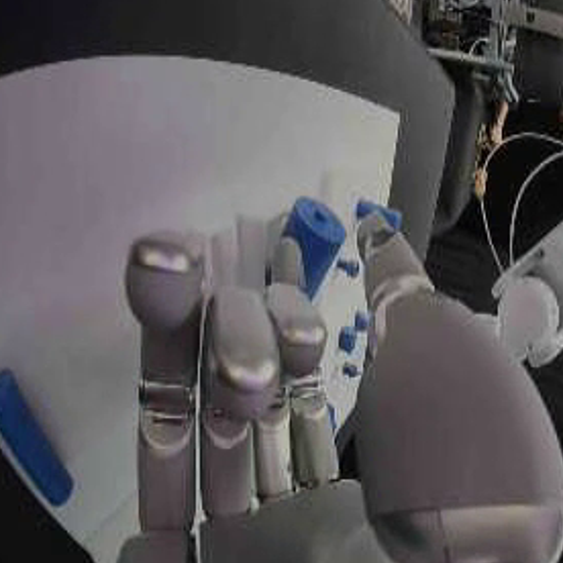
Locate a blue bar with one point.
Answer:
(25, 435)

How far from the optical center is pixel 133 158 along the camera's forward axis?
0.099 metres

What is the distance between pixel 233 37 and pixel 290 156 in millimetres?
66

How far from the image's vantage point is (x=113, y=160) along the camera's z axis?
93mm

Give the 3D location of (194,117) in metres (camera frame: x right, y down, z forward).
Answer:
(-0.040, -0.058, 0.114)

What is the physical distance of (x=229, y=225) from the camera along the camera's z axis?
14.5 centimetres

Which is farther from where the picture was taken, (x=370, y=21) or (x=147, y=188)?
(x=370, y=21)

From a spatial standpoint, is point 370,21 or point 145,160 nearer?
point 145,160

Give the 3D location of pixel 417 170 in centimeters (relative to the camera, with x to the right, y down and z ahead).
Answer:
(21.4, -15.2, 40.1)

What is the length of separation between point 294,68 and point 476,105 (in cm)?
141.8

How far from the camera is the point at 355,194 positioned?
0.243 metres

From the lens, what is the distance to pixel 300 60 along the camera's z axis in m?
0.157

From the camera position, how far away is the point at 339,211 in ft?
0.742

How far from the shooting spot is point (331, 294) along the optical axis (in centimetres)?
25.6

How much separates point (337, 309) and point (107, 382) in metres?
0.218

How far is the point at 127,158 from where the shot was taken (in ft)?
0.320

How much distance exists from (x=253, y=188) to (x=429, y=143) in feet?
1.340

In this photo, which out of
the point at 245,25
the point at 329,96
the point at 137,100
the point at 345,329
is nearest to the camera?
the point at 137,100
